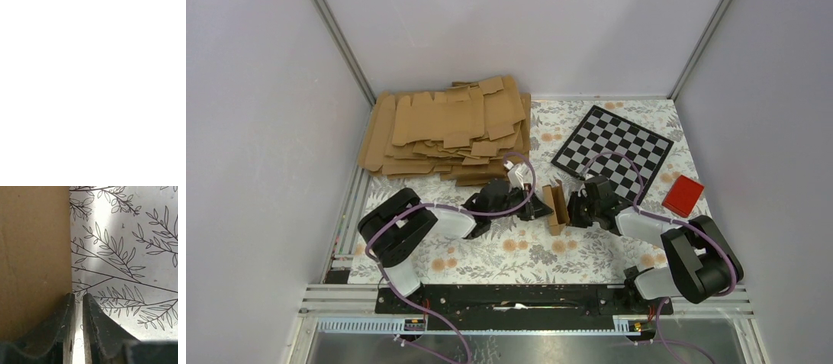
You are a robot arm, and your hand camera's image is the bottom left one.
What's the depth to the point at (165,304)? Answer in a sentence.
I'd say 130 mm.

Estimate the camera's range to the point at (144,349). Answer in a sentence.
Its depth is about 37 mm.

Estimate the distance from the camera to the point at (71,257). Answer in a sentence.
It's 149 mm away.

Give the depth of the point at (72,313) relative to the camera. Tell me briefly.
Estimated at 133 mm.

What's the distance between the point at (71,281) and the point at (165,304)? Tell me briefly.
Roughly 57 mm.

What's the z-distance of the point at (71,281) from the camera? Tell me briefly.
Looks like 155 mm.

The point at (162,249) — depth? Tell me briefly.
About 121 mm.

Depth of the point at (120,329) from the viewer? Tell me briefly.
Looks like 91 mm.

